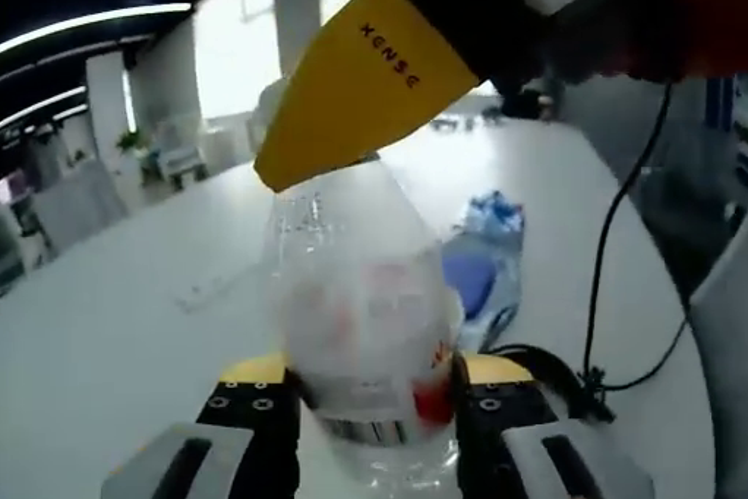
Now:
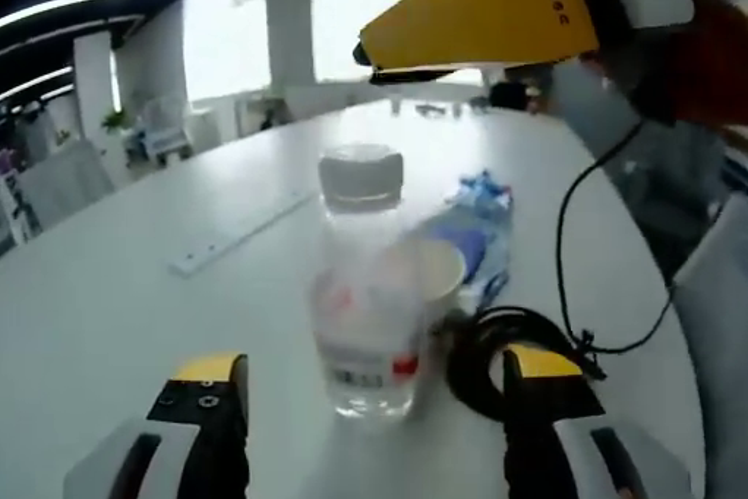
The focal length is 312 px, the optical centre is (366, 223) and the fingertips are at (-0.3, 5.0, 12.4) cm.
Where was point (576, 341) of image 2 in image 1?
[584, 379]
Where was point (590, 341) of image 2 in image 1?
[599, 378]
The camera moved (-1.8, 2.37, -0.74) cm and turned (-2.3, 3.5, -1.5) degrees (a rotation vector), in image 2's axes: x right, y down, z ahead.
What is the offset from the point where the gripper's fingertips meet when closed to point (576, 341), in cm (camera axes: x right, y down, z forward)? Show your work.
Match in image 1: (584, 379)
Lens distortion: too large to triangulate
Estimated depth ≈ 21.4 cm
Right of the camera ≈ 18.3 cm
Down from the camera ≈ 10.4 cm
Offset = (right, down, depth) − fingertips = (18.3, 10.4, 21.4) − (-0.3, 5.0, 12.4) = (18.6, 5.4, 9.0) cm
Would the fingertips close on that exact spot? no
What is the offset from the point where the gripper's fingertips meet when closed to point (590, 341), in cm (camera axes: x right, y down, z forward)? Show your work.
Match in image 1: (599, 378)
Lens distortion: too large to triangulate
Estimated depth ≈ 20.3 cm
Right of the camera ≈ 19.3 cm
Down from the camera ≈ 10.2 cm
Offset = (right, down, depth) − fingertips = (19.3, 10.2, 20.3) − (-0.3, 5.0, 12.4) = (19.6, 5.2, 7.9) cm
Would the fingertips close on that exact spot? no
